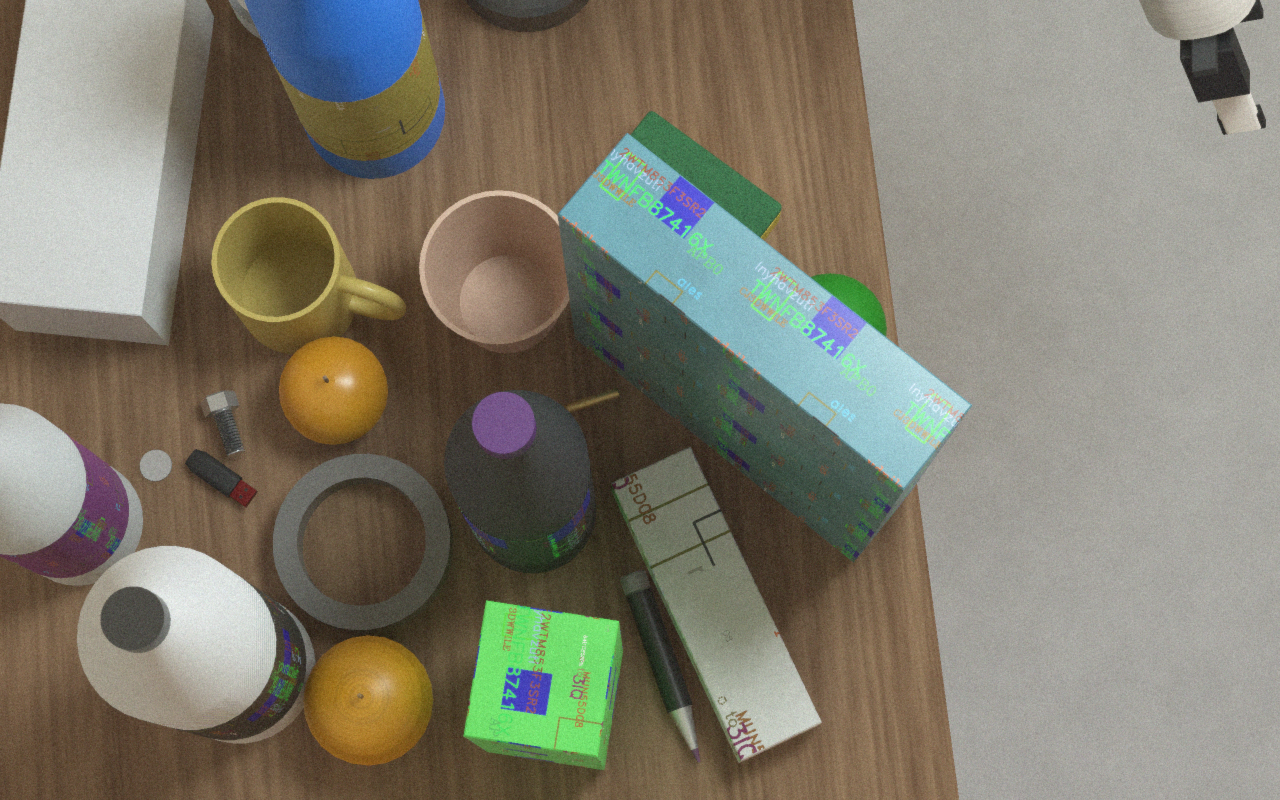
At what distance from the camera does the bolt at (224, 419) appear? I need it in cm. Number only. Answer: 146
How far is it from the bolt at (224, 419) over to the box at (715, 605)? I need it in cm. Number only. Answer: 31
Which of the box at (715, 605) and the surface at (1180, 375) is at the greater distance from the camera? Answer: surface at (1180, 375)
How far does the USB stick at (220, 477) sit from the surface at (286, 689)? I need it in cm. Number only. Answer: 16
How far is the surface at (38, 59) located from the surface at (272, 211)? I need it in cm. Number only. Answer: 17
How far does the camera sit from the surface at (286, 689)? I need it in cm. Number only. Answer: 136
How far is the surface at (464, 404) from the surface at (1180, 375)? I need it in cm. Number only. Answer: 94
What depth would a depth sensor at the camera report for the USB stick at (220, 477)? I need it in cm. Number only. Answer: 146
